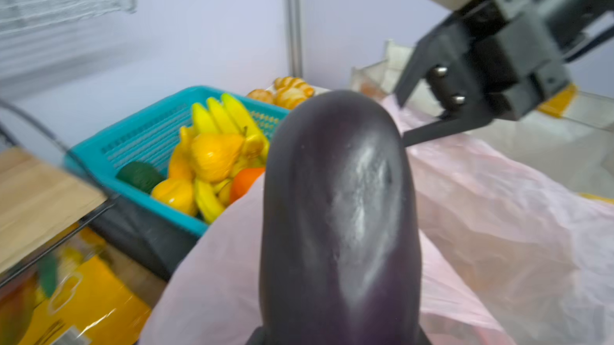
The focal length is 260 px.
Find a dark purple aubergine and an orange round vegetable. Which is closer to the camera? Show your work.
Dark purple aubergine: at (340, 245), depth ≈ 6.1 cm
Orange round vegetable: at (239, 182), depth ≈ 34.8 cm
Compare the depths: 6.1 < 34.8
Answer: dark purple aubergine
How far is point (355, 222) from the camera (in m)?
0.06
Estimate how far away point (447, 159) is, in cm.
19.4
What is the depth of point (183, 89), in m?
0.51
